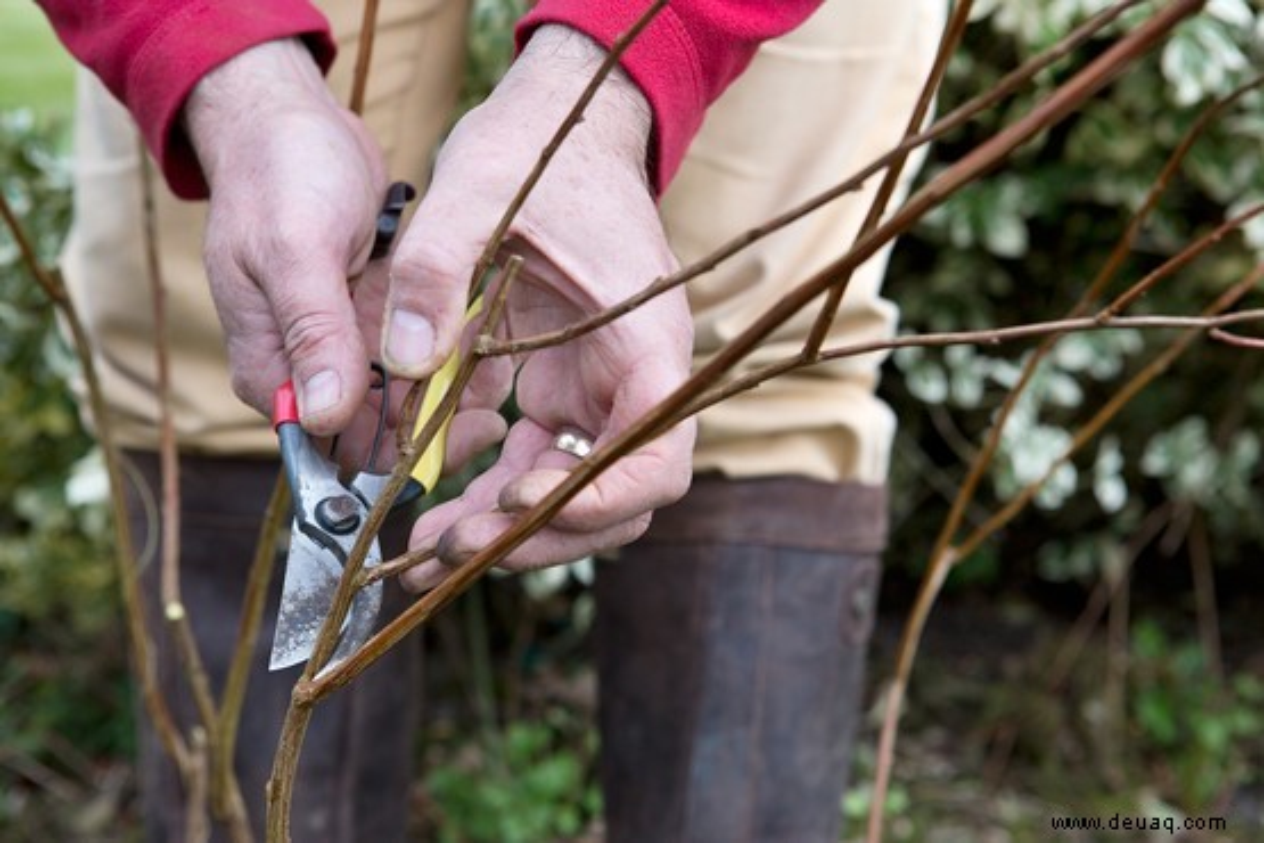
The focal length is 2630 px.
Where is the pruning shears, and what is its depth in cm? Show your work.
Location: (342, 502)
Edges: (301, 661), (411, 187)
Apparent size = √((411 − 301)² + (661 − 187)²) = 487 px
Actual size ≈ 18.5 cm
Distance = focal length × actual size / apparent size = 2630 × 18.5 / 487 = 99.9 cm
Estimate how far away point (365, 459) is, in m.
1.07
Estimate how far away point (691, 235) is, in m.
1.33
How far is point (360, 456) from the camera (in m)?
1.07
